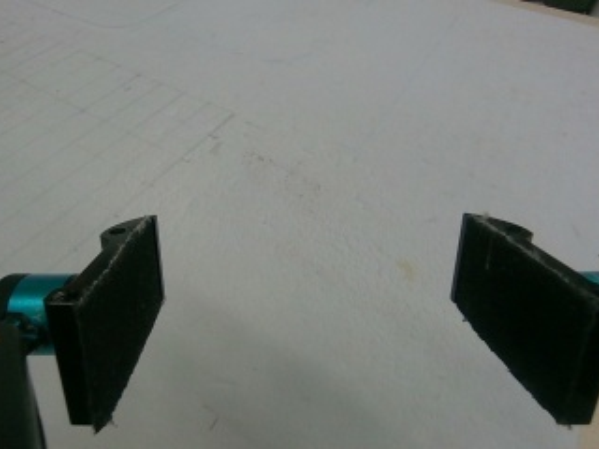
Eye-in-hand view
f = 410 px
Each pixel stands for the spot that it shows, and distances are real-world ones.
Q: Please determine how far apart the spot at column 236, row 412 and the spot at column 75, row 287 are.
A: About 8.9 centimetres.
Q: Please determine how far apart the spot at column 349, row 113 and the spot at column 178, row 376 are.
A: About 17.7 centimetres.
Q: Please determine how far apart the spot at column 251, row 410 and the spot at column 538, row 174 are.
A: About 18.9 centimetres.
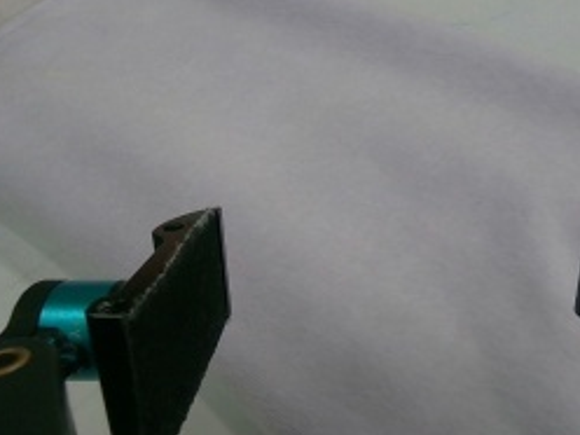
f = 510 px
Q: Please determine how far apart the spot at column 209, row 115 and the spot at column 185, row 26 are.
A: About 9.1 centimetres.
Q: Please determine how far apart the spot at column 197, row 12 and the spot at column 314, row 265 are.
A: About 20.7 centimetres.
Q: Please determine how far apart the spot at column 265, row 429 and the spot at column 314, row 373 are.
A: About 2.1 centimetres.
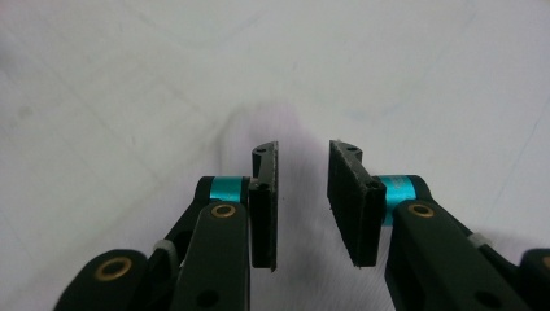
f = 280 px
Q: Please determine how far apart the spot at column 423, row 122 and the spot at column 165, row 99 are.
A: About 17.0 centimetres.
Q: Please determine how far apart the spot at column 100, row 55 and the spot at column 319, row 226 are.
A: About 20.6 centimetres.
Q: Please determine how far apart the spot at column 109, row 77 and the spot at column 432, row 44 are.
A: About 24.1 centimetres.
